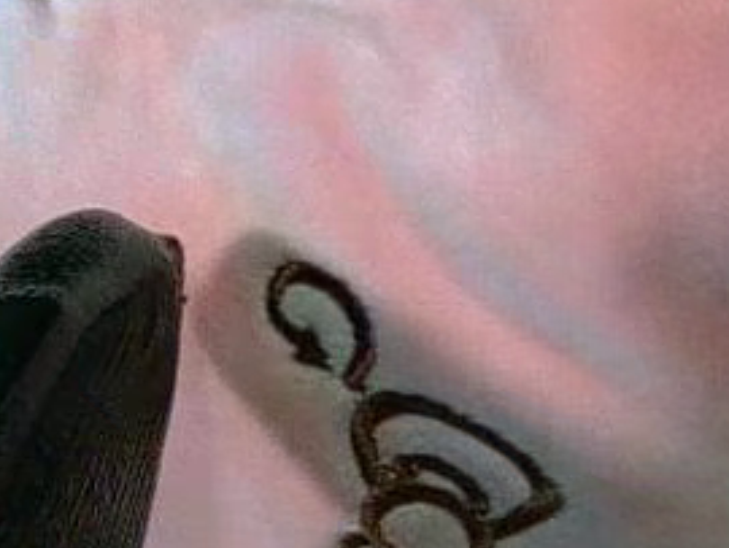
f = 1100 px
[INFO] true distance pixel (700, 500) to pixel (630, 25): 5.3 centimeters.
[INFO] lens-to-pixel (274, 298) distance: 11.8 centimeters.
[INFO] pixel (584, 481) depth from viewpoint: 11.4 centimeters.
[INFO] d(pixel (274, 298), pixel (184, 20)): 3.4 centimeters.
